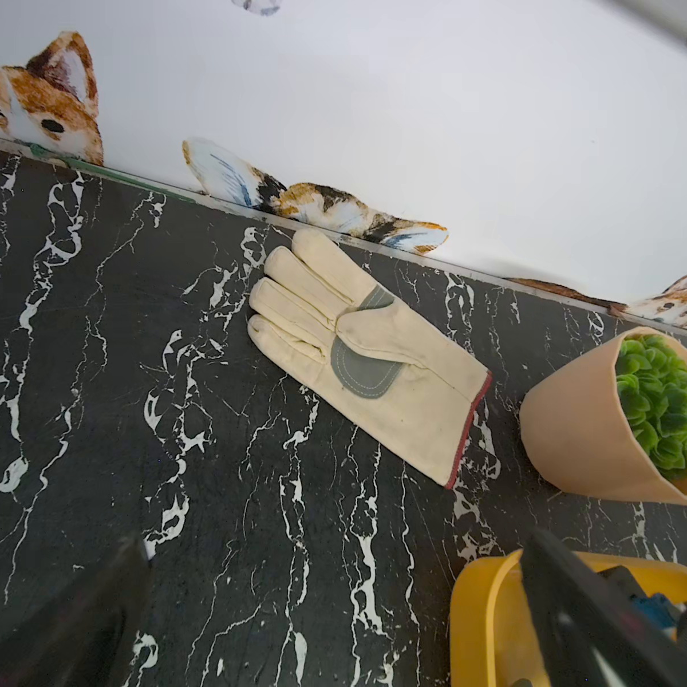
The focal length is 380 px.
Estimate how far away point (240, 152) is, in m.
0.364
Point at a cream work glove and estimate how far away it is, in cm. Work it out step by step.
Location: (334, 327)
Edges: (264, 270), (466, 434)
Size in the image = √((466 - 264)² + (434 - 270)²) = 260 px
Actual size ≈ 24.1 cm
Distance from the camera = focal length · actual size / size in the image = 380 · 24.1 / 260 = 35.2 cm
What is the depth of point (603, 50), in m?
0.276
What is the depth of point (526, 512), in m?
0.369
